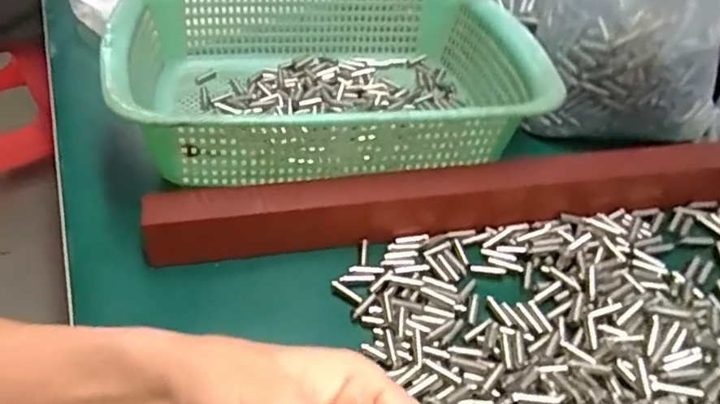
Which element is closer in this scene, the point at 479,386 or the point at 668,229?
the point at 479,386

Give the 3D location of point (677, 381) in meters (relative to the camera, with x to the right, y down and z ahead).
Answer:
(0.155, 0.088, 0.302)

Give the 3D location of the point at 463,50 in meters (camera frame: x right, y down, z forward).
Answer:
(0.089, -0.131, 0.513)

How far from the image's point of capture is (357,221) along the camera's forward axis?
367 mm

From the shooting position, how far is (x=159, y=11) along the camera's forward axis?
1.513ft

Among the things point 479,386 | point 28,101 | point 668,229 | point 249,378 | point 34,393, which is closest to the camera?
point 249,378

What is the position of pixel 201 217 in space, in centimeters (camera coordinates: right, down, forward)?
(-9.2, 0.9, 32.8)

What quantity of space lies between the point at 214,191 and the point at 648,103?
1.022 ft

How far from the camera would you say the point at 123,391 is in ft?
0.724

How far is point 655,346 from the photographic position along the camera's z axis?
31.8 centimetres

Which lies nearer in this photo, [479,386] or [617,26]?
[479,386]

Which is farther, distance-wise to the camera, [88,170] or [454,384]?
[88,170]

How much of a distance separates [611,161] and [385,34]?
0.231 m

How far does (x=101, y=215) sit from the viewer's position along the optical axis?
381mm

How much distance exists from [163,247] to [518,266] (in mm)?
216

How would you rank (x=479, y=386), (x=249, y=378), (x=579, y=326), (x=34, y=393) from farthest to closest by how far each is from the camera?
(x=579, y=326)
(x=479, y=386)
(x=34, y=393)
(x=249, y=378)

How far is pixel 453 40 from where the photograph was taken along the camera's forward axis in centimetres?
52.1

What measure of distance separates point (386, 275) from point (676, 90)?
252 mm

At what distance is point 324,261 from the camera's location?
352 millimetres

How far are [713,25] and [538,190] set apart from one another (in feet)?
0.581

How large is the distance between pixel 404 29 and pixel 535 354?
0.324m

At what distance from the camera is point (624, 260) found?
374 mm

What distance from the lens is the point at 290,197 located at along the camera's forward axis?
34.5 centimetres
